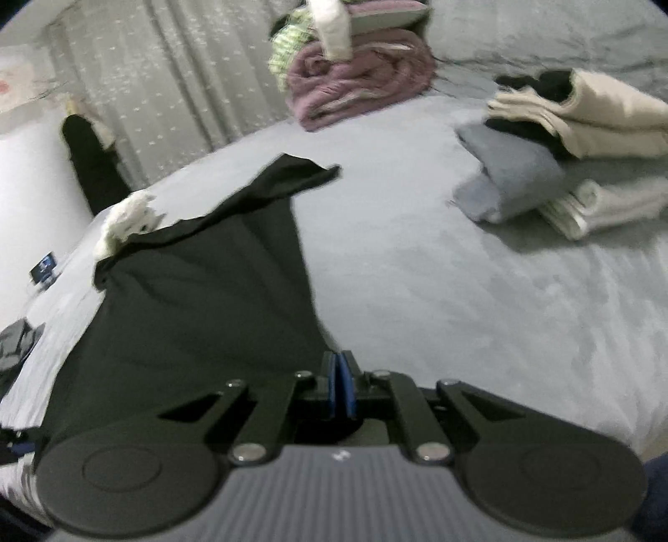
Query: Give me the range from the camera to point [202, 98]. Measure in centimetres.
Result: Roughly 209.0 cm
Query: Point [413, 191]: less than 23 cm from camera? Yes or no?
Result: No
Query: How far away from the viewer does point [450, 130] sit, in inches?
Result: Roughly 21.1 in
